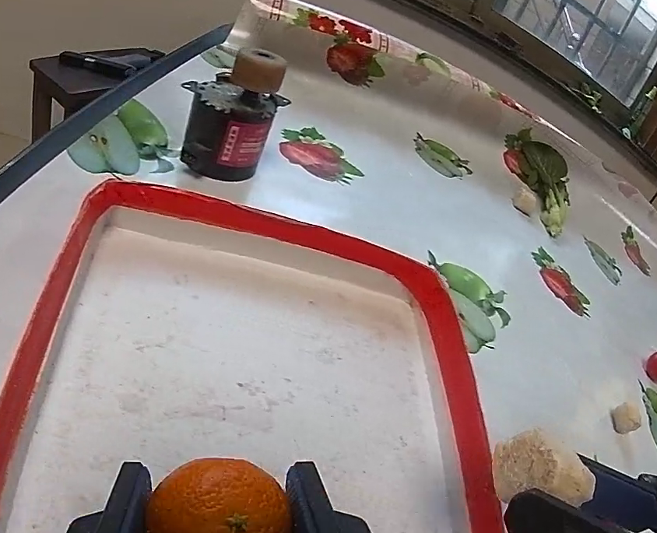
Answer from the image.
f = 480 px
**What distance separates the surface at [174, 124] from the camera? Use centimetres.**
approximately 34.5 cm

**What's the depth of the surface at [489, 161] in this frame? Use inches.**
approximately 24.1 in

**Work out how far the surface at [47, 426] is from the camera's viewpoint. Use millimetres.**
approximately 154 mm

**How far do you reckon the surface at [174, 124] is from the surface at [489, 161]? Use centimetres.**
approximately 42.6 cm

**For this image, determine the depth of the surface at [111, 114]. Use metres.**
approximately 0.292 m

